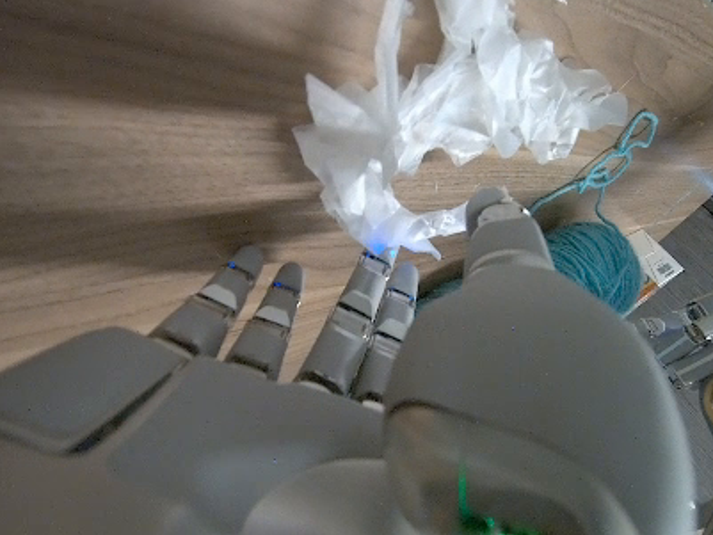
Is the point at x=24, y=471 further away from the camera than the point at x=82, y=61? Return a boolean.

false

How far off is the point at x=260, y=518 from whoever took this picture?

2.2 inches

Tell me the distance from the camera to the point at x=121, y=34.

4.2 inches

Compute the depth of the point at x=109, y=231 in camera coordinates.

5.6 inches

